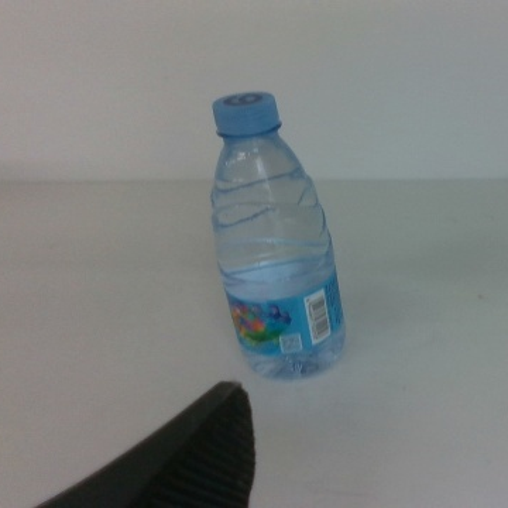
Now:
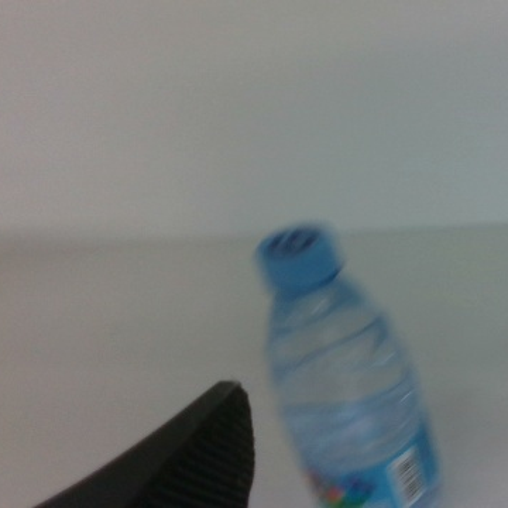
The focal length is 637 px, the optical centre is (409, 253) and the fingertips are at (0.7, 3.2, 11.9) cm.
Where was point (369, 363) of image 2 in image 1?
[296, 203]
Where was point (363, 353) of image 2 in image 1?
[291, 194]
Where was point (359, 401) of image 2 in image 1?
[283, 236]
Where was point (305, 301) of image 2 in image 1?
[248, 144]
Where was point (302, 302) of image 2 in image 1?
[246, 144]
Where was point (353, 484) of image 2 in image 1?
[273, 314]
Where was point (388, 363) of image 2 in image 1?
[312, 206]
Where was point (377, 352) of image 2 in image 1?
[303, 197]
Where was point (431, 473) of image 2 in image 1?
[336, 321]
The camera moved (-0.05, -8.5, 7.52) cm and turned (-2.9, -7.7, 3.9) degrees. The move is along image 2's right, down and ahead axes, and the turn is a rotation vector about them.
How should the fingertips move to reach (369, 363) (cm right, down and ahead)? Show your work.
In image 1: (296, 203)
Lens distortion: small
Without the rotation = (296, 203) rotated by (2.9, 7.7, -3.9) degrees = (378, 176)
Shift in y = 176 − 363 = -187 px
Pixels from centre = 176 − 253 = -77 px
Depth = (focal length × move down − pixels from centre × move ahead) / shift = (637 × (-8.5) − (-77) × 7.52) / (-187) = (-5414.5 − (-579.04)) / (-187) = -4835.46 / (-187) = 25.9 cm
Right of the camera = (x − centre x) × depth / focal length = (369 − 409) × 25.9 / 637 = -1.6 cm
Down from the camera = (y − centre y) × depth / focal length = (363 − 253) × 25.9 / 637 = 4.5 cm
Offset = (right, down, depth) − fingertips = (-1.6, 4.5, 25.9) − (0.7, 3.2, 11.9) = (-2.3, 1.3, 14.0) cm
Is that point where the fingertips would close? no
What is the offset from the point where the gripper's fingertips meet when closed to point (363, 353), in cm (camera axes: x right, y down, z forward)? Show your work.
In image 1: (291, 194)
Lens distortion: small
Without the rotation = (291, 194) rotated by (2.9, 7.7, -3.9) degrees = (373, 168)
Shift in y = 168 − 353 = -185 px
Pixels from centre = 168 − 253 = -85 px
Depth = (focal length × move down − pixels from centre × move ahead) / shift = (637 × (-8.5) − (-85) × 7.52) / (-185) = (-5414.5 − (-639.2)) / (-185) = -4775.3 / (-185) = 25.8 cm
Right of the camera = (x − centre x) × depth / focal length = (363 − 409) × 25.8 / 637 = -1.9 cm
Down from the camera = (y − centre y) × depth / focal length = (353 − 253) × 25.8 / 637 = 4.1 cm
Offset = (right, down, depth) − fingertips = (-1.9, 4.1, 25.8) − (0.7, 3.2, 11.9) = (-2.6, 0.9, 13.9) cm
Is that point where the fingertips would close? no
